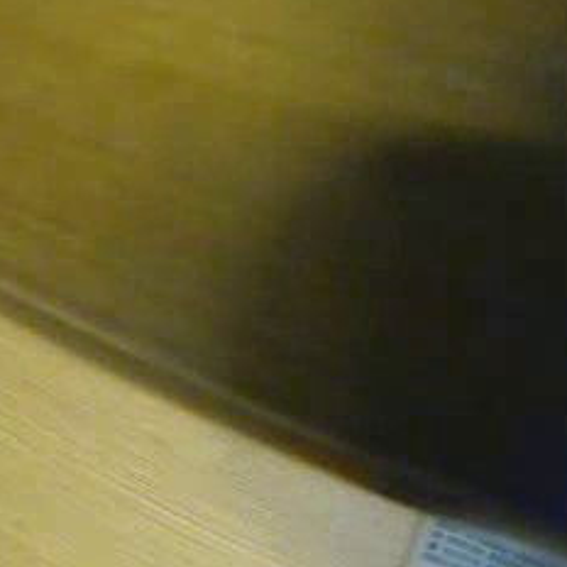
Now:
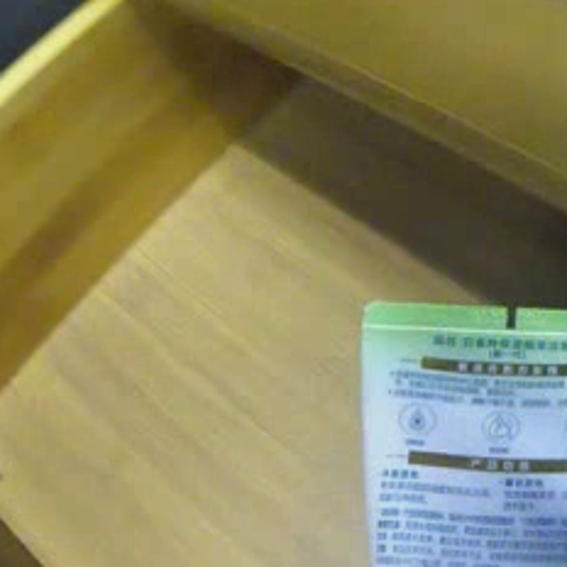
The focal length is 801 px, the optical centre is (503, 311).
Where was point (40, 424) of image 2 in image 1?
out of view
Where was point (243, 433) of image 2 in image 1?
out of view
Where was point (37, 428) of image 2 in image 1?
out of view
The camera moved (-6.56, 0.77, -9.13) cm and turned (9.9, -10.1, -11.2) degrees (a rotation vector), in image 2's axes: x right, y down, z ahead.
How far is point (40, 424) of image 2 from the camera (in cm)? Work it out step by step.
Match in image 1: out of view, so can't triangulate
Depth by eye ≈ 26.0 cm
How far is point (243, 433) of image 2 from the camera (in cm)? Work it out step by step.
Match in image 1: out of view, so can't triangulate
Depth by eye ≈ 25.5 cm
